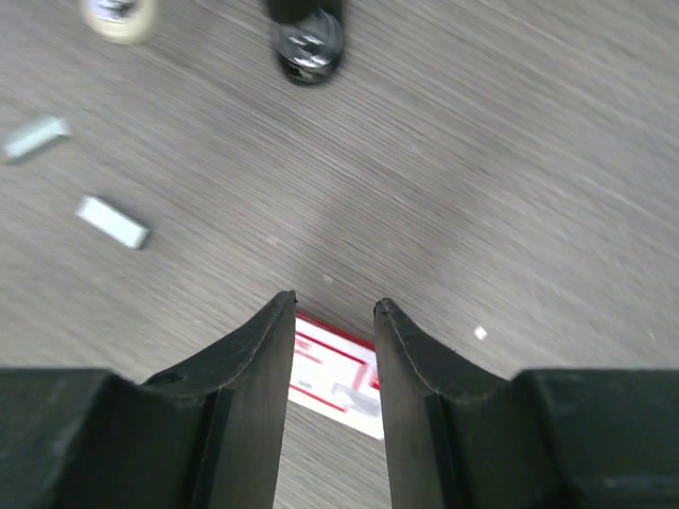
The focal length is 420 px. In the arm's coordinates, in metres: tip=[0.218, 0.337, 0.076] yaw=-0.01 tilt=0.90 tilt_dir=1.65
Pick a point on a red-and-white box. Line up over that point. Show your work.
Red-and-white box: pixel (337, 379)
Spot straight below the gripper: (347, 292)
Offset right in the picture ≈ -0.004 m
Offset up in the picture ≈ -0.040 m
Picture right, in the arm's axes = (cos(yaw), sin(yaw)) = (cos(-0.01), sin(-0.01)) = (1.000, -0.010)
Picture up, in the arm's axes = (-sin(yaw), cos(yaw)) = (0.010, 1.000)
Move = offset right × picture right + offset up × picture up = -0.004 × (1.000, -0.010) + (-0.040) × (0.010, 1.000) = (-0.004, -0.040) m
Goal = tip + move = (0.218, 0.337) + (-0.004, -0.040) = (0.214, 0.297) m
Length of the move = √((-0.004)² + (-0.040)²) = 0.040 m
Already lined up (within 0.02 m)? 0.040 ≥ 0.02, so no
